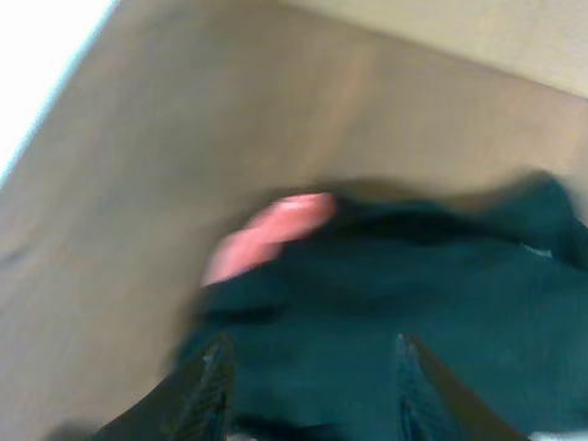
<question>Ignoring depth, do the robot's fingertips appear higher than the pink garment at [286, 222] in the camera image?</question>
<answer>no</answer>
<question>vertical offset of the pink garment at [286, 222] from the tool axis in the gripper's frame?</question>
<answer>down by 7.8 cm</answer>
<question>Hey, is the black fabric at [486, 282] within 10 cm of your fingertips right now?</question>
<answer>no</answer>
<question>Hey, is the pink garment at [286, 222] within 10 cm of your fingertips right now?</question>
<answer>no</answer>
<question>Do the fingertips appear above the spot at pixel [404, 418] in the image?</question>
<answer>yes</answer>
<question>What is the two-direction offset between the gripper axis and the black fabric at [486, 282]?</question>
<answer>right by 13.6 cm; down by 10.5 cm</answer>
